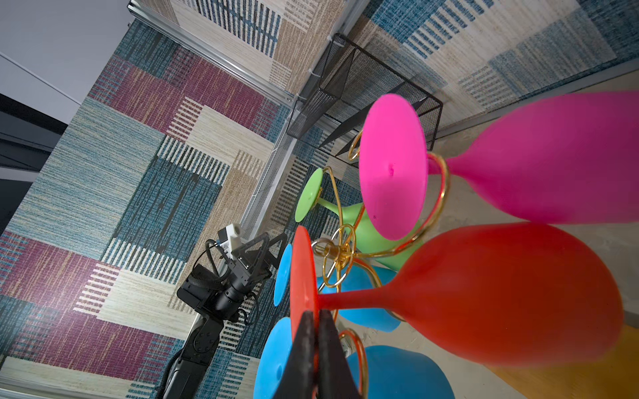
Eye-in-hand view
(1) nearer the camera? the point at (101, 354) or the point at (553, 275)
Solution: The point at (553, 275)
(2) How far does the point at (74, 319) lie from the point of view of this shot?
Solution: ~62.4 centimeters
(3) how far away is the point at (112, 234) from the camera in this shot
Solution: ~65.8 centimeters
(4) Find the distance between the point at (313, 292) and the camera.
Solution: ~9.7 centimeters
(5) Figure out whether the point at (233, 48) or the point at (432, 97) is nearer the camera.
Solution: The point at (432, 97)
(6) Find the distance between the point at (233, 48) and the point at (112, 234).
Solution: ~63.4 centimeters
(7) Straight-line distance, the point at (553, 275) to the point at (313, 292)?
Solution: ~13.0 centimeters
